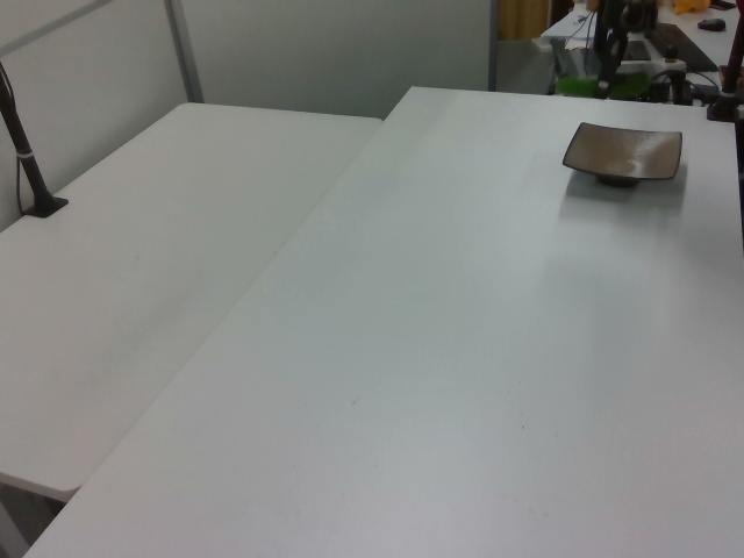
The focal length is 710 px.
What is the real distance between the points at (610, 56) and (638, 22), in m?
0.070
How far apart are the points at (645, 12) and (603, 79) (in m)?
0.124
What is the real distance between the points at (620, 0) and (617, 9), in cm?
3.2
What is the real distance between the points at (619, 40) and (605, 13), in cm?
5.2
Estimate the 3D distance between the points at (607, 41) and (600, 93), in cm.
9.1
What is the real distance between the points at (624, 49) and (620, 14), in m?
0.067
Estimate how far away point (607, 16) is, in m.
1.213
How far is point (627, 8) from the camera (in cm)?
120.5
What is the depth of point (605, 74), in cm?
124.6
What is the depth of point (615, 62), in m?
1.213
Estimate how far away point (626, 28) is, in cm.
120.2
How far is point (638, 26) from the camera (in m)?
1.202
